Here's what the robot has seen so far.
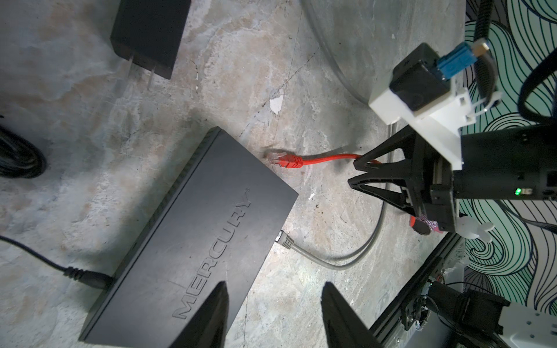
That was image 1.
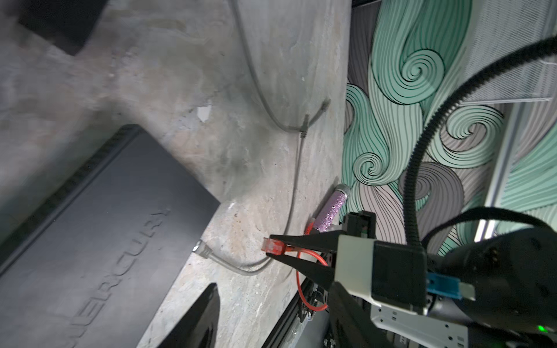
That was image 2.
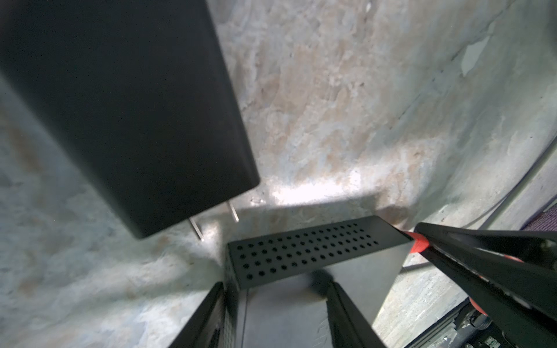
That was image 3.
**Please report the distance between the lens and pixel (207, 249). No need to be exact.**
9 centimeters

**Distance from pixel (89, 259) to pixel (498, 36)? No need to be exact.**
22 centimeters

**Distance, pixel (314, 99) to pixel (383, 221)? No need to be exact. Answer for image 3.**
9 centimeters

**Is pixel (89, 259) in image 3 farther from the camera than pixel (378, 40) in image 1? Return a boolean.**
false

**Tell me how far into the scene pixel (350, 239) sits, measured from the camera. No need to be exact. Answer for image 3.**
10 centimeters

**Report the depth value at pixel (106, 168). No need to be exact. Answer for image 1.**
14 centimeters

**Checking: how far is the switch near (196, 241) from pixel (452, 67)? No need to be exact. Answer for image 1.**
21 centimeters

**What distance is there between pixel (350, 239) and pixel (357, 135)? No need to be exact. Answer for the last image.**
5 centimeters

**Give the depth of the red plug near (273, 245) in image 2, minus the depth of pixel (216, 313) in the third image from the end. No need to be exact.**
12 centimeters

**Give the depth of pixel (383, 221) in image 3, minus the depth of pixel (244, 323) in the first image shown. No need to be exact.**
-9 centimeters

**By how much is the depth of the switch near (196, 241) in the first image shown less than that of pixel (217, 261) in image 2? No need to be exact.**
8 centimeters

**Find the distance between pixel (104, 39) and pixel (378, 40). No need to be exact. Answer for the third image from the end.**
33 centimeters

